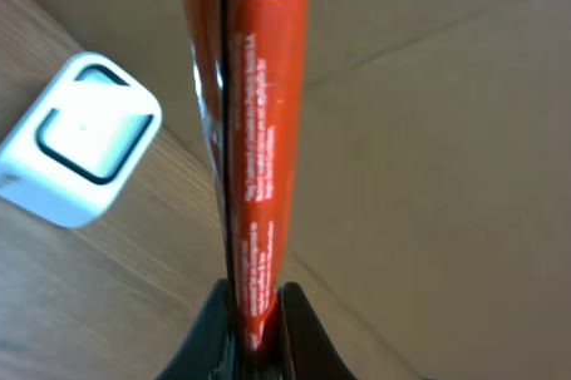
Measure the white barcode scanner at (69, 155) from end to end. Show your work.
True span ≈ 13.5 cm
Endpoints: (26, 209), (134, 78)
Span in pixels = √((134 - 26)² + (209 - 78)²) = 170 px
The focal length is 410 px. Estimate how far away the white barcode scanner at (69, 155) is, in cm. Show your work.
Depth = focal length · true span / span in pixels = 410 · 13.5 / 170 = 32.6 cm
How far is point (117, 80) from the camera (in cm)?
32.3
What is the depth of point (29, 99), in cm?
35.5
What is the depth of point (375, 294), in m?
0.578
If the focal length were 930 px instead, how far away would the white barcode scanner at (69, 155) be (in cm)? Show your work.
Depth = focal length · true span / span in pixels = 930 · 13.5 / 170 = 73.9 cm
